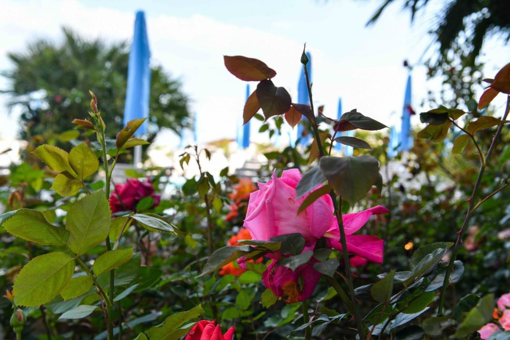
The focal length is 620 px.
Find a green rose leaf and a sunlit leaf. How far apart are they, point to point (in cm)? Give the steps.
Green rose leaf: pixel (88, 223), depth ≈ 49.9 cm
Sunlit leaf: pixel (43, 278), depth ≈ 49.3 cm
Offset across the image ≈ 5.6 cm
Depth offset = 49.9 - 49.3 = 0.6 cm
Straight-line distance = √(offset across the image² + depth offset²) = √(5.6² + 0.6²) = 5.6 cm
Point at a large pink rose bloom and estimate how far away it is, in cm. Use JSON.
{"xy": [309, 225], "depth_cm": 47.6}
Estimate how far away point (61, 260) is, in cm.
49.7
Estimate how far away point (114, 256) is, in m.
0.519
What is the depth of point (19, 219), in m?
0.478
